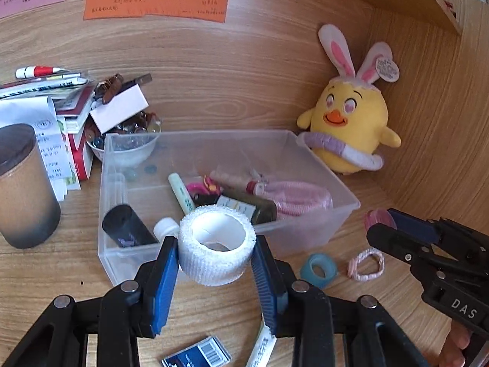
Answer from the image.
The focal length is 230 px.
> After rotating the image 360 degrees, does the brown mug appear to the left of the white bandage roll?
yes
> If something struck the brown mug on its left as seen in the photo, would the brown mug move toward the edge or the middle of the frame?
the middle
